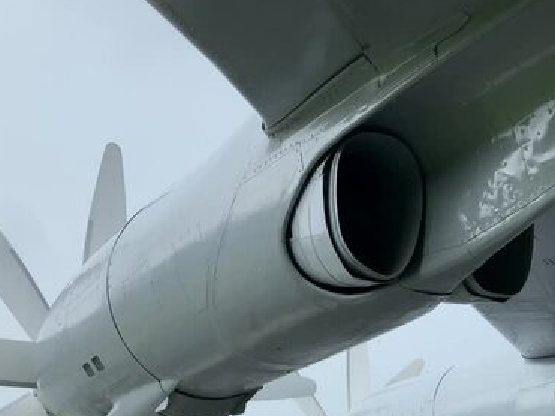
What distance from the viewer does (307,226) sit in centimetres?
345

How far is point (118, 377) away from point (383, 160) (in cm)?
265

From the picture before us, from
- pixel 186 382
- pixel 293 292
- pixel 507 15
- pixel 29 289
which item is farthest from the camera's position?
pixel 29 289

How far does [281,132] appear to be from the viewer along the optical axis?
3.87 metres

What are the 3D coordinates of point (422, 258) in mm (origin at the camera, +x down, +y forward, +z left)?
(220, 3493, -637)

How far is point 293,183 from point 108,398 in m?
2.75

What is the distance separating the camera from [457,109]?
3.31m

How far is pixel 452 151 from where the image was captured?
3.42 m

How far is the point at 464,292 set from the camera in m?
3.97

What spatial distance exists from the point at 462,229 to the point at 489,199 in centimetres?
19

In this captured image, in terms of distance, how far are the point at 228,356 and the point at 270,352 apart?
0.31 m

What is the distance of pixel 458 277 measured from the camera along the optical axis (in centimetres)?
352

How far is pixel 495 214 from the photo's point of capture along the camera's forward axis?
10.5 ft

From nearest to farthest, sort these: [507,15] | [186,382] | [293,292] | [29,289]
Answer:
1. [507,15]
2. [293,292]
3. [186,382]
4. [29,289]

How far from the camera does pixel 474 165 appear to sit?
3.33 meters

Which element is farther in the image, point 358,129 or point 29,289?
point 29,289

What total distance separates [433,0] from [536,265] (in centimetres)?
295

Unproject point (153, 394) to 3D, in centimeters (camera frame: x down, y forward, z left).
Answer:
(115, 506, 77)

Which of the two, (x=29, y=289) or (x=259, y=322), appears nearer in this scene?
(x=259, y=322)

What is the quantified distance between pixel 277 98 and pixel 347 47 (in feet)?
1.61

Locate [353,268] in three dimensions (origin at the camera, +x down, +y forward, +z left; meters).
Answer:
(0.25, 3.34, -0.32)

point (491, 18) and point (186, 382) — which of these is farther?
point (186, 382)

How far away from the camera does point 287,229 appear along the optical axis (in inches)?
141
